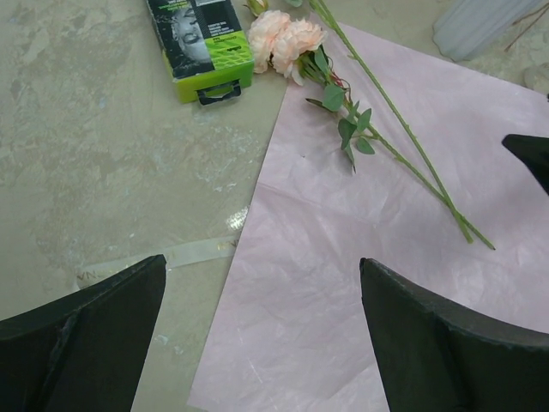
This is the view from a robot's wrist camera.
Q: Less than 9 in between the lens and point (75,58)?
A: nope
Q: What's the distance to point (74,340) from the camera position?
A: about 3.2 in
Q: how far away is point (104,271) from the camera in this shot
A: about 14.9 in
